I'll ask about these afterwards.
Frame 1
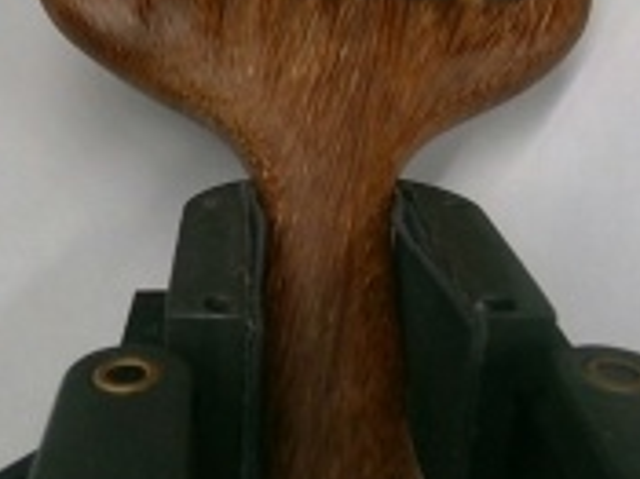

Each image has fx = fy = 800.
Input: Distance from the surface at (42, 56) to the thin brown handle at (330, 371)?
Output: Close to 79 mm.
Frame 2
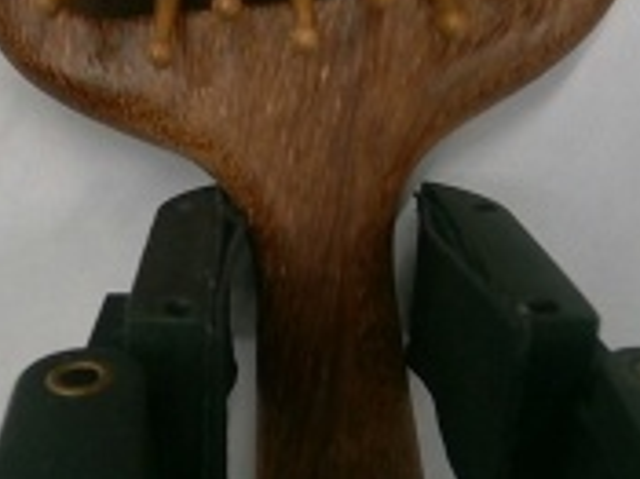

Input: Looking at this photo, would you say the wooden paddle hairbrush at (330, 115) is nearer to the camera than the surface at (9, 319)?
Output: Yes
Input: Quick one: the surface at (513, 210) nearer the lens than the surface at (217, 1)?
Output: No
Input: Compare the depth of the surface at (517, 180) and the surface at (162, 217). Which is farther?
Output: My answer is the surface at (517, 180).
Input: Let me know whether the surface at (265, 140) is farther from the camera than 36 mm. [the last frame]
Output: Yes
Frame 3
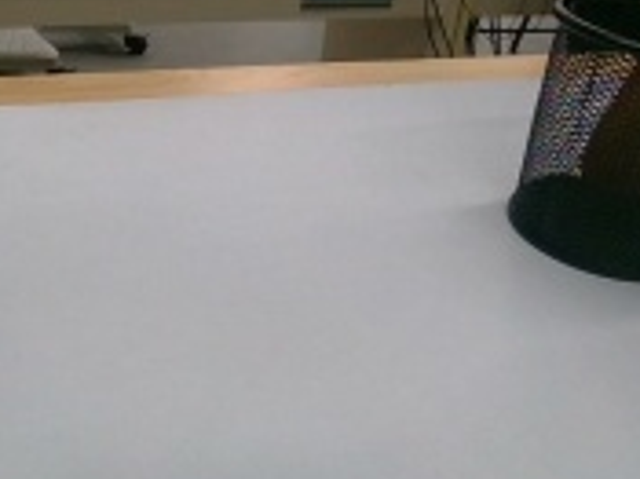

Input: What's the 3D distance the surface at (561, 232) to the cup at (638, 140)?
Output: That's roughly 51 mm.
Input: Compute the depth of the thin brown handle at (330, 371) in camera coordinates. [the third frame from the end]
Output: About 93 mm from the camera.
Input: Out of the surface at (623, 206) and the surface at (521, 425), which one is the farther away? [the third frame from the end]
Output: The surface at (623, 206) lies farther out.
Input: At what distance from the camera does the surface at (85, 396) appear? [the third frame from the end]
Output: The camera is 66 mm from the surface at (85, 396).
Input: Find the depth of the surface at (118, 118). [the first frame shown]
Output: Its depth is about 131 mm.
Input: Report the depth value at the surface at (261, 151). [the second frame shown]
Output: Looks like 89 mm.
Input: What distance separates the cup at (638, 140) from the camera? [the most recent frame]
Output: The cup at (638, 140) sits about 314 mm away.
